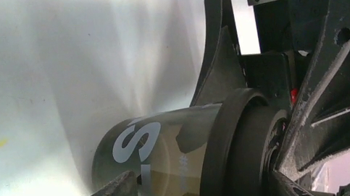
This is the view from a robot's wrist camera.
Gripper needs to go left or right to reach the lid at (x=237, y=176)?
Looks like right.
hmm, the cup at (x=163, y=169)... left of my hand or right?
Left, I think.
